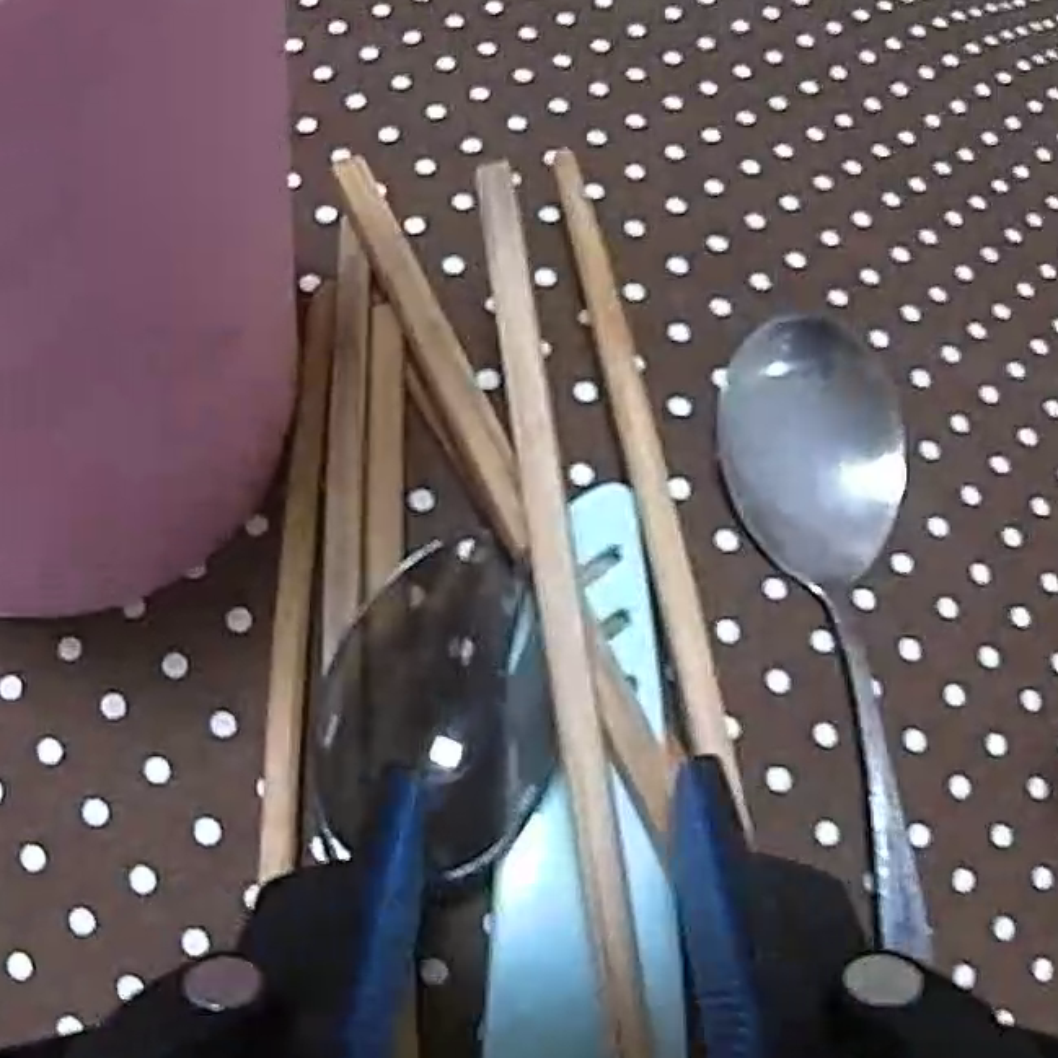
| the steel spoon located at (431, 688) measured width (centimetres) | 3.2 |
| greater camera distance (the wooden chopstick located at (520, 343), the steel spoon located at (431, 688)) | wooden chopstick |
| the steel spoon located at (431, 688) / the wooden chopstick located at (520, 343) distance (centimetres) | 5.6 |
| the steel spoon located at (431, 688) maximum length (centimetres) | 4.6 |
